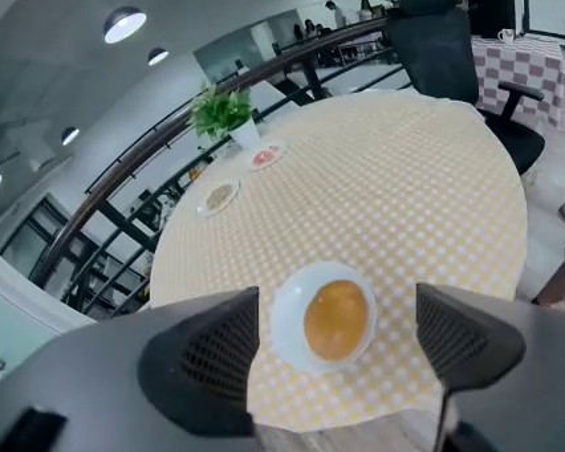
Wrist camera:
Input: i need the depth for the surface at (311, 226)
No need to be exact.
Output: 383mm
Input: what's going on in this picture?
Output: a gripper is held over a table with a checkered cloth, with a white dish holding something orange-brown between its fingers and more plates, a potted plant and a black office chair further back.
Input: Compare the surface at (448, 256) with the surface at (228, 112): which one is closer to the camera?
Output: the surface at (448, 256)
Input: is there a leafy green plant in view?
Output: yes, there is
Input: Distance of the small white plate near (287, 317) from the lens? No need to be exact.
Output: 300mm
